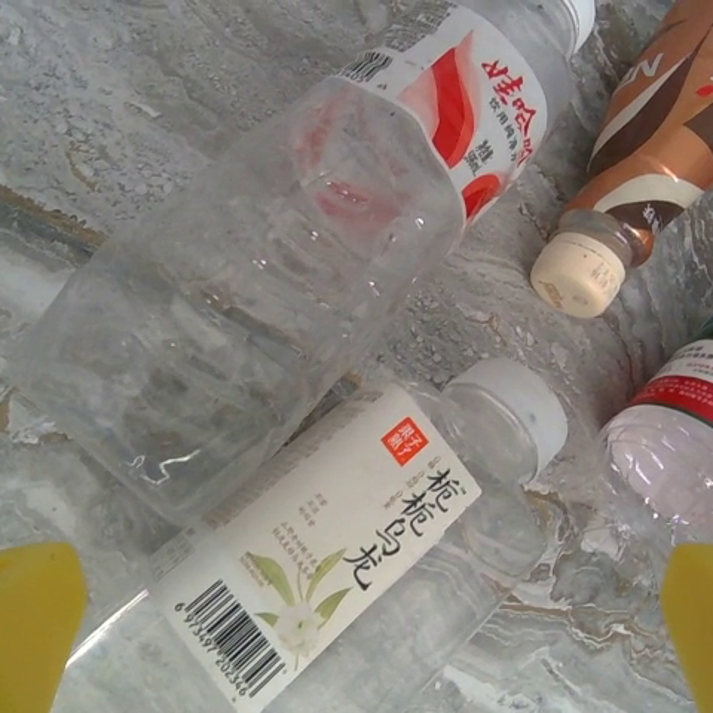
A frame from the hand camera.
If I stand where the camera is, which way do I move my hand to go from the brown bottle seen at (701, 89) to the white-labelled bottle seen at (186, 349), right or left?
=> left
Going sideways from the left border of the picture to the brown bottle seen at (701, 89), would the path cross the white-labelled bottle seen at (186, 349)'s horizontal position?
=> yes
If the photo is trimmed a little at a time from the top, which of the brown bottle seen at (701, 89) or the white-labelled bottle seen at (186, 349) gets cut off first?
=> the brown bottle
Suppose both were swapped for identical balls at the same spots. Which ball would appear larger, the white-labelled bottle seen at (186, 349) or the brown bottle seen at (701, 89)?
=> the white-labelled bottle
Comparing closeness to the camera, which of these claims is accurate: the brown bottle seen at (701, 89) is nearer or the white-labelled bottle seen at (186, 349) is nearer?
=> the white-labelled bottle is nearer
